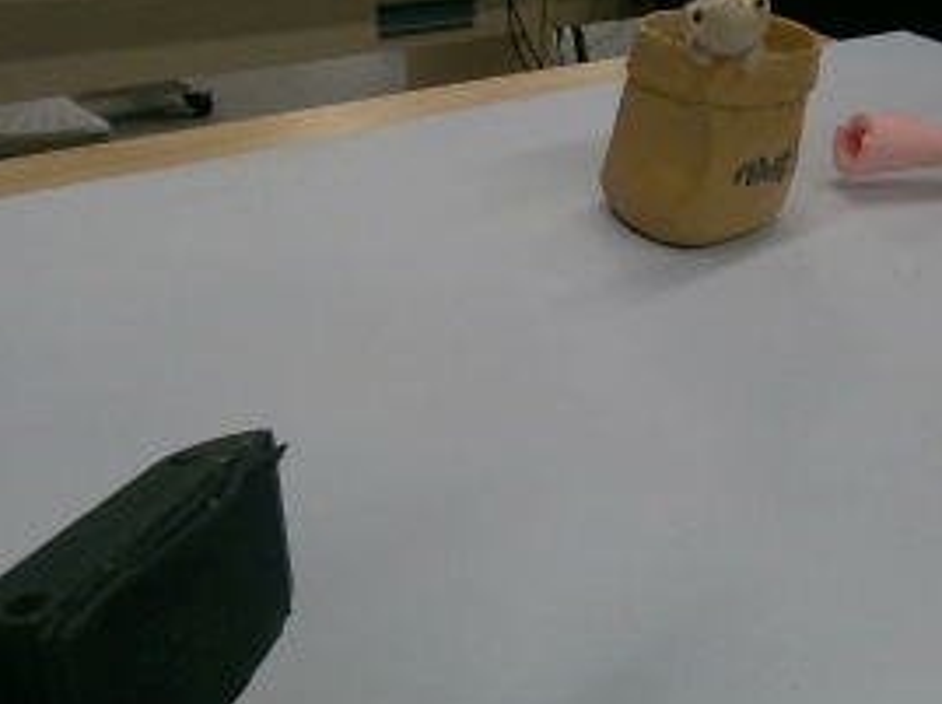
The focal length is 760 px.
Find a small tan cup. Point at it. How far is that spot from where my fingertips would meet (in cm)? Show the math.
Where the fingertips would meet: pixel (636, 461), depth ≈ 11.4 cm
Small tan cup: pixel (709, 131), depth ≈ 29.0 cm
Ahead = object depth − fingertip depth = 29.0 − 11.4 = 17.6 cm
Right of the fingertips ≈ 4.3 cm
Down from the fingertips ≈ -11.4 cm
Total distance = √(ahead² + right² + down²) = √(17.6² + 4.3² + (-11.4)²) = 21.4 cm
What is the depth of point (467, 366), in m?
0.251
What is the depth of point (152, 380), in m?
0.234
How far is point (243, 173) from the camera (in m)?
0.349
